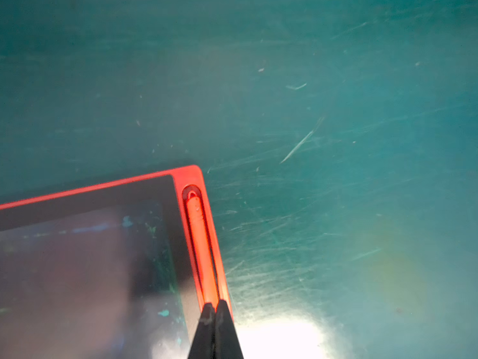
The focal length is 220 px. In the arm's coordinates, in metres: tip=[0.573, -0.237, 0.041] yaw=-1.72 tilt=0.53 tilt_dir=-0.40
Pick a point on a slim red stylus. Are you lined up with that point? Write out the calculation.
Slim red stylus: at (200, 240)
Where the gripper would land: (210, 289)
Error right in the picture: about -0.006 m
Error up in the picture: about 0.023 m
Picture right, in the arm's axes = (cos(yaw), sin(yaw)) = (cos(-1.72), sin(-1.72)) = (-0.149, -0.989)
Picture up, in the arm's axes = (-sin(yaw), cos(yaw)) = (0.989, -0.149)
Move = error right * picture right + error up * picture up = -0.006 * (-0.149, -0.989) + 0.023 * (0.989, -0.149) = (0.024, 0.003) m
New position = tip + move = (0.573, -0.237) + (0.024, 0.003) = (0.597, -0.234) m
Distance to move = sqrt(0.024^2 + 0.003^2) = 0.024 m
Lined up (within 0.02 m)? 0.024 >= 0.02, so no
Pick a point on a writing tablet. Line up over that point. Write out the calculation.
Writing tablet: at (189, 175)
Where the gripper would land: (210, 289)
Error right in the picture: about -0.011 m
Error up in the picture: about 0.055 m
Picture right, in the arm's axes = (cos(yaw), sin(yaw)) = (cos(-1.72), sin(-1.72)) = (-0.149, -0.989)
Picture up, in the arm's axes = (-sin(yaw), cos(yaw)) = (0.989, -0.149)
Move = error right * picture right + error up * picture up = -0.011 * (-0.149, -0.989) + 0.055 * (0.989, -0.149) = (0.056, 0.003) m
New position = tip + move = (0.573, -0.237) + (0.056, 0.003) = (0.629, -0.234) m
Distance to move = sqrt(0.056^2 + 0.003^2) = 0.056 m
Lined up to begin with (within 0.02 m)? 0.056 >= 0.02, so no
